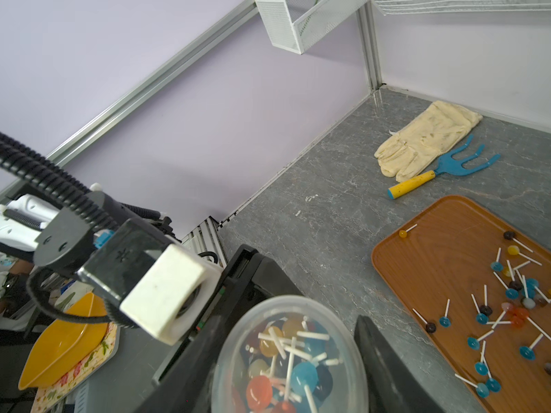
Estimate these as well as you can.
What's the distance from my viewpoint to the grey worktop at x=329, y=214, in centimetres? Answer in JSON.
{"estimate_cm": 57.6}

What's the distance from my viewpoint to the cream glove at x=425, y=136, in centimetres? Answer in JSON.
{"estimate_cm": 55.5}

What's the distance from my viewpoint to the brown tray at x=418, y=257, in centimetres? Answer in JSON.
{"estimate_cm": 42.7}

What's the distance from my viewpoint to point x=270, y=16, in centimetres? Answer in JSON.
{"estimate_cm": 50.6}

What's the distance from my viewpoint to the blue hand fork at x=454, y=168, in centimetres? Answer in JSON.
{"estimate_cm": 48.1}

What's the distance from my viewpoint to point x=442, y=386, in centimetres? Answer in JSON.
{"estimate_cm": 32.8}

